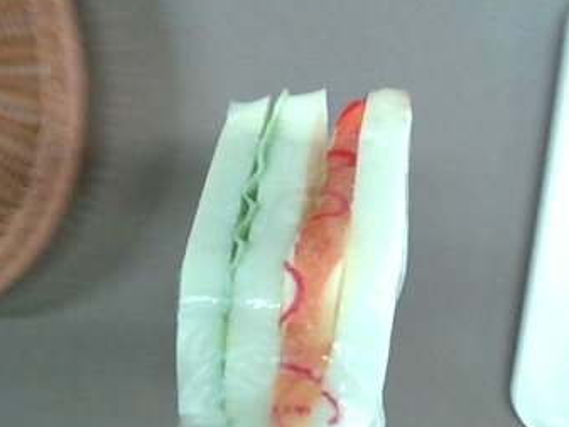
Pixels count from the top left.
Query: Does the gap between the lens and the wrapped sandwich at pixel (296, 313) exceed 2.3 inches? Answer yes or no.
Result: Yes
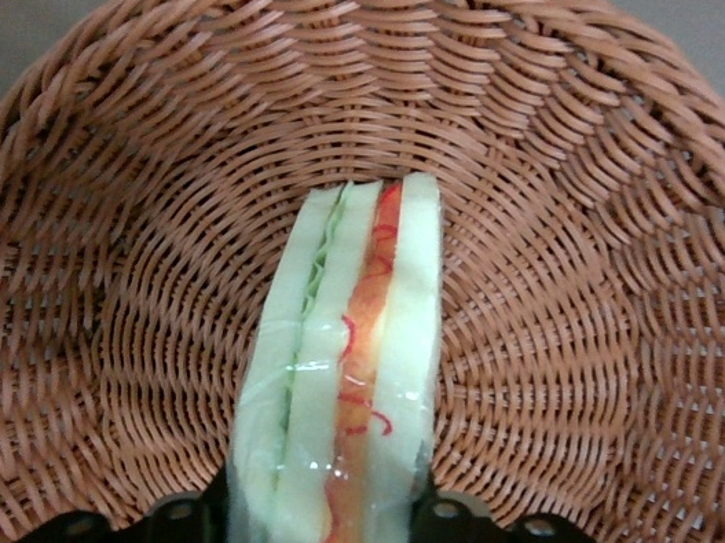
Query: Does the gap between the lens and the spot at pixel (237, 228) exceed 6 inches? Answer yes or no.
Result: Yes
